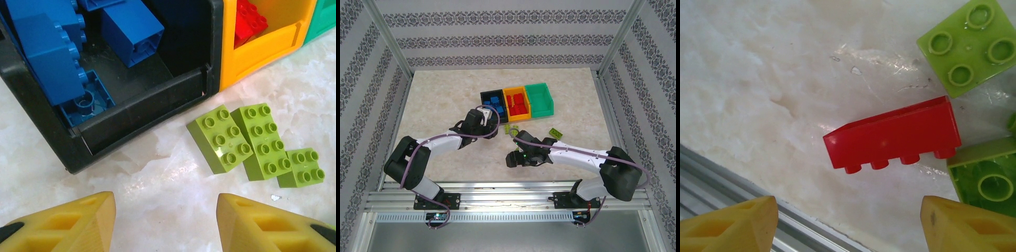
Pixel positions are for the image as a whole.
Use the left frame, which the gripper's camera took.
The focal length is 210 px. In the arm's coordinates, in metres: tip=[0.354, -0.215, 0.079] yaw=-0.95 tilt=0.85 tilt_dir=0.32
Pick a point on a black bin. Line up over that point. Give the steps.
Black bin: pixel (141, 112)
Going straight down, the gripper lands at: (138, 202)
Offset right in the image ≈ -0.008 m
Offset up in the image ≈ 0.054 m
Image right, in the arm's axes = (cos(yaw), sin(yaw)) = (cos(-0.95), sin(-0.95)) = (0.582, -0.813)
Image up, in the arm's axes = (-sin(yaw), cos(yaw)) = (0.813, 0.582)
Move = offset right × image right + offset up × image up = -0.008 × (0.582, -0.813) + 0.054 × (0.813, 0.582) = (0.039, 0.038) m
New position = tip + move = (0.354, -0.215) + (0.039, 0.038) = (0.393, -0.177) m
Distance to move = √(0.039² + 0.038²) = 0.054 m
Lined up to begin with (within 0.02 m)? 0.054 ≥ 0.02, so no
